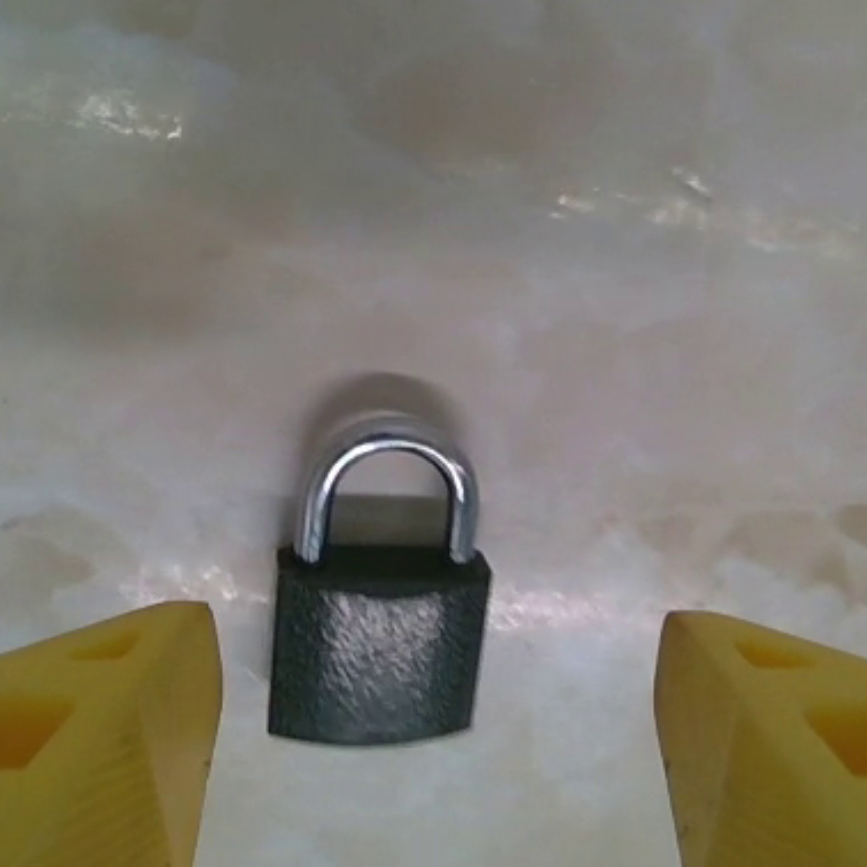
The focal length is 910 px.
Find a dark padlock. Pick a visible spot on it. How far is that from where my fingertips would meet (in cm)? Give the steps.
Where the fingertips would meet: at (439, 653), depth ≈ 9.4 cm
Dark padlock: at (379, 625), depth ≈ 13.1 cm
Ahead = object depth - fingertip depth = 13.1 - 9.4 = 3.7 cm
Right of the fingertips ≈ -0.8 cm
Down from the fingertips ≈ 1.0 cm
Total distance = √(ahead² + right² + down²) = √(3.7² + (-0.8)² + 1.0²) = 3.9 cm
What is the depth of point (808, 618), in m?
0.159
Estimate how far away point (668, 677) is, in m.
0.092
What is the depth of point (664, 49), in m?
0.127
